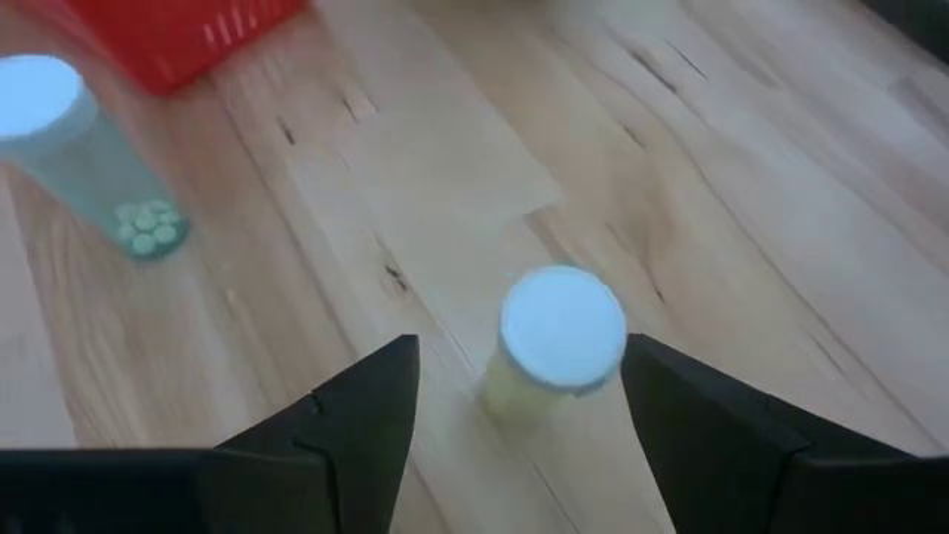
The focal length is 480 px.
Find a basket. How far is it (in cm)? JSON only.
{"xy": [177, 30], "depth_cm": 17.3}
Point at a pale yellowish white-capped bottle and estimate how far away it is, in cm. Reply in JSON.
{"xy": [561, 333], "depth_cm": 9.4}
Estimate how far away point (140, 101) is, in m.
0.192
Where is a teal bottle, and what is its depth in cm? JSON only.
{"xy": [61, 134], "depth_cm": 11.2}
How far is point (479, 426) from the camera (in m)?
0.153
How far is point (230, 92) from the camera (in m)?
0.198
